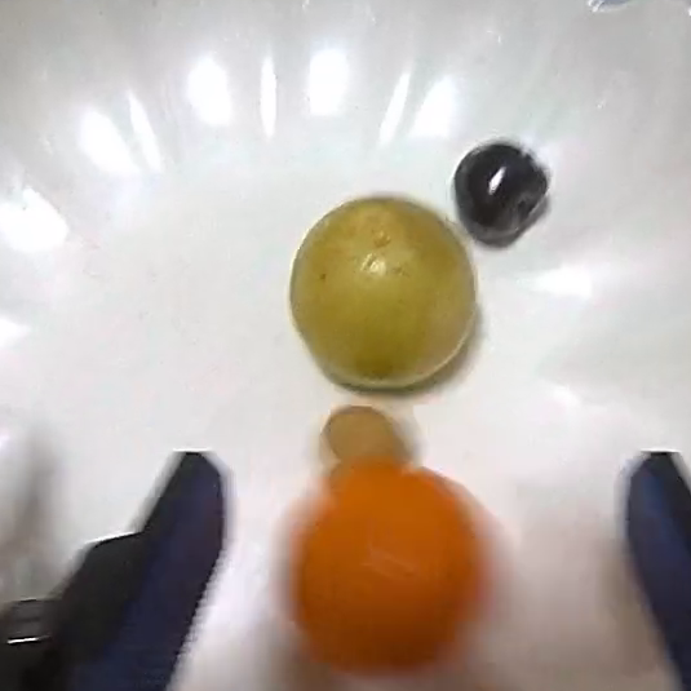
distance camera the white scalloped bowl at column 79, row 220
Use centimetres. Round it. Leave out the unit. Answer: 25
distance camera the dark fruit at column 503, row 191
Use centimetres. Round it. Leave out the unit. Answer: 23
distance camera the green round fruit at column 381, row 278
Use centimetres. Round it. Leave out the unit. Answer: 19
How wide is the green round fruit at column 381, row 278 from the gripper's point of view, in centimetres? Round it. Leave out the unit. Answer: 5
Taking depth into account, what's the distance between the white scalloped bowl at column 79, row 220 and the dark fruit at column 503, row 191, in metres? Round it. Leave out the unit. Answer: 0.14
